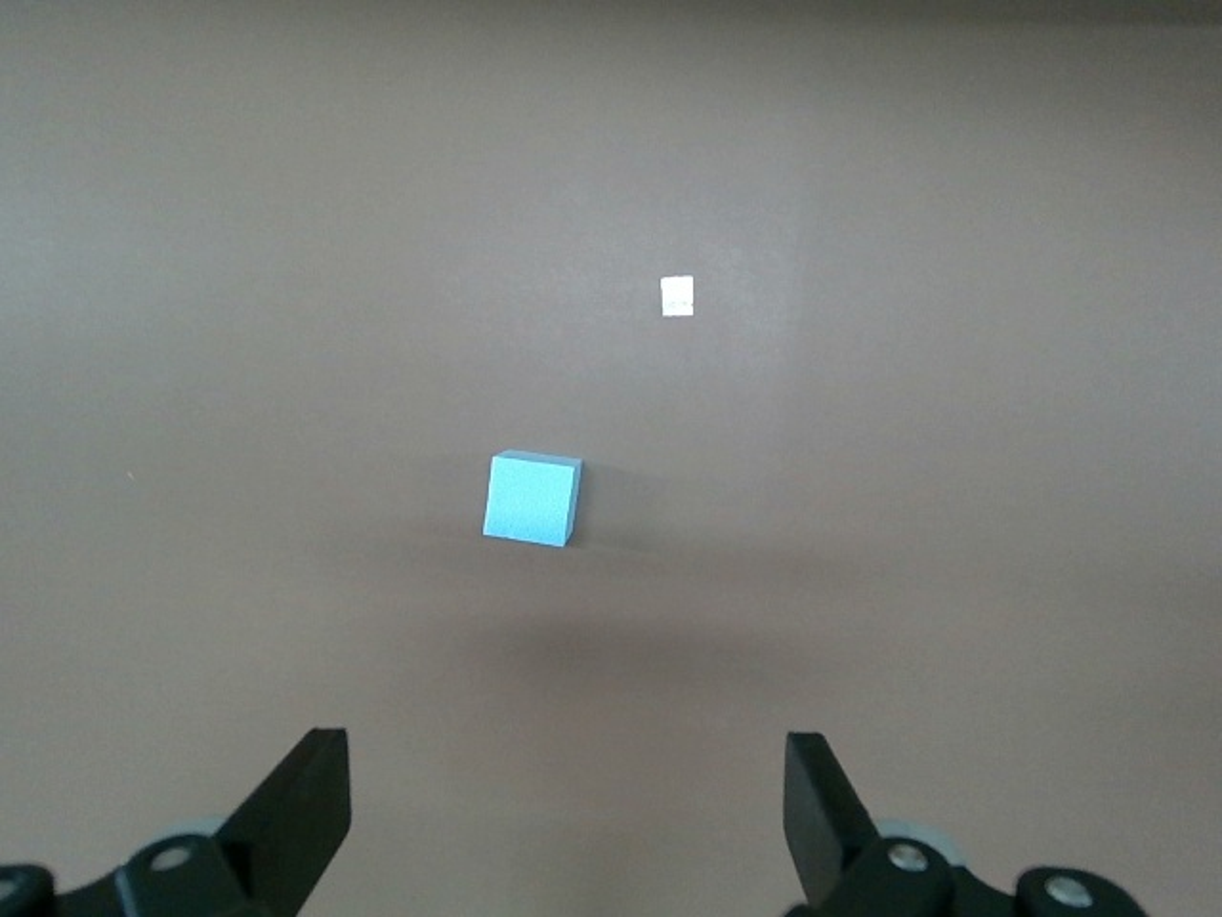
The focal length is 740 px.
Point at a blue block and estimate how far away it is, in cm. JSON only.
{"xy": [531, 488], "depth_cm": 53.7}
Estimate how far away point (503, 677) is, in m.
0.619
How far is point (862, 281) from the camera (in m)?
0.566
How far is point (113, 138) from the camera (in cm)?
58.4
